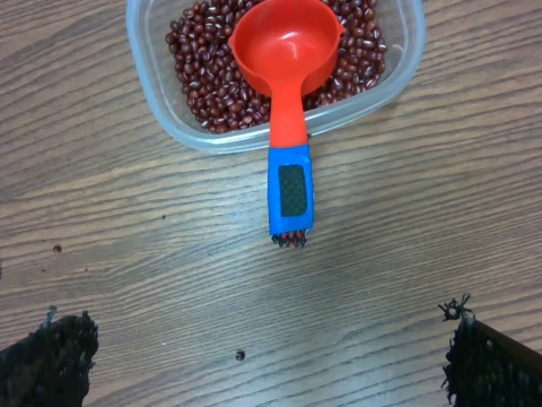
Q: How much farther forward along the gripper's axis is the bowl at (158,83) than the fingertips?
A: 14.6 cm.
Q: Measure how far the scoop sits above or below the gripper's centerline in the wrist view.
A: 7.4 cm up.
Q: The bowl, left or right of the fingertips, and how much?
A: 6.9 cm left.
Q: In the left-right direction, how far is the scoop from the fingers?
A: 0.6 cm right.
